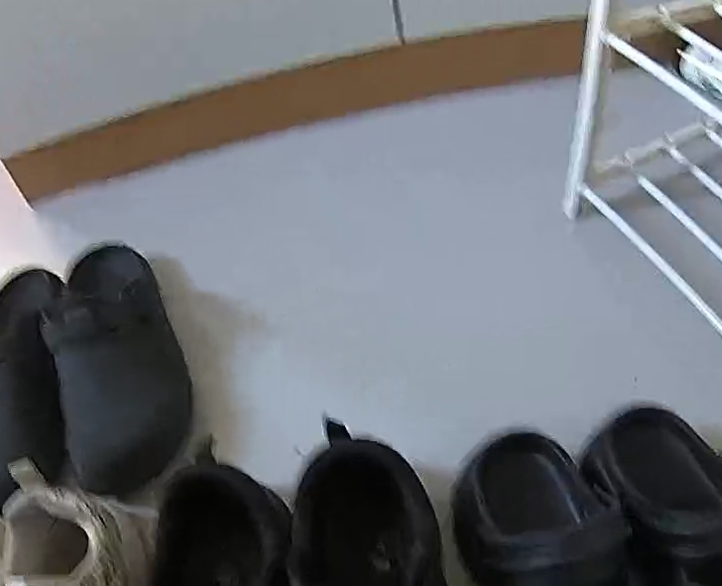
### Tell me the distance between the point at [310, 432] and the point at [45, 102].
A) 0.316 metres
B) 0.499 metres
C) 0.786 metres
B) 0.499 metres

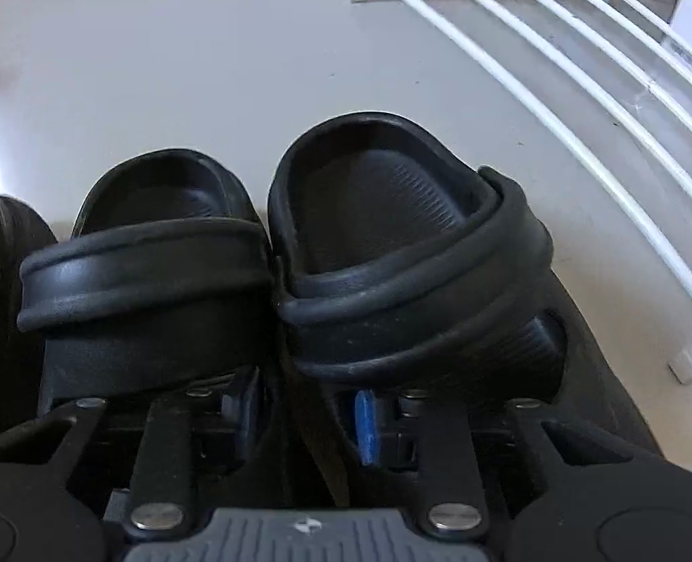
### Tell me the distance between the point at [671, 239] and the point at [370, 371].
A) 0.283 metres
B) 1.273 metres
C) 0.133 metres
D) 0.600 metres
A) 0.283 metres

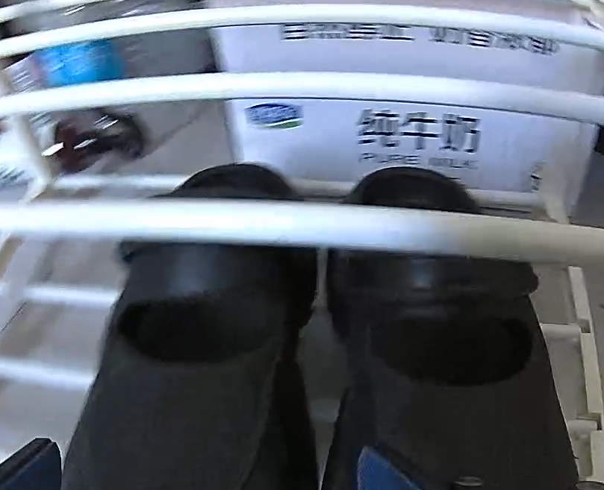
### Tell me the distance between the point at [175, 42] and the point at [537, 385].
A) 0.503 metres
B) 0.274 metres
A) 0.503 metres

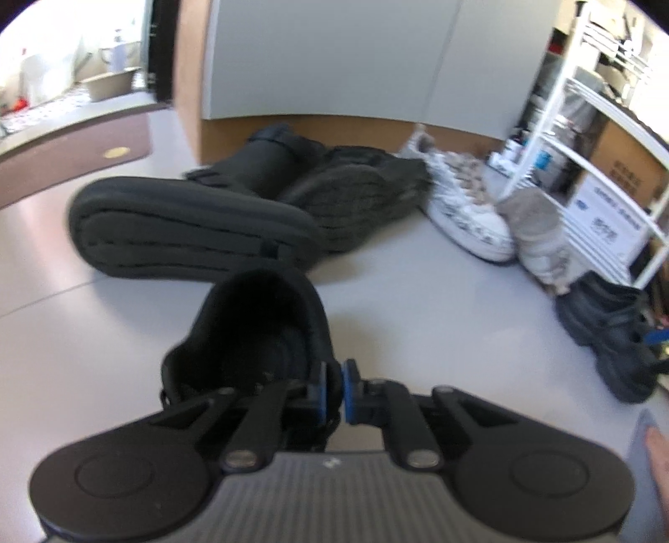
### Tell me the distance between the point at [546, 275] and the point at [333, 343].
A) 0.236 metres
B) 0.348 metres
B) 0.348 metres

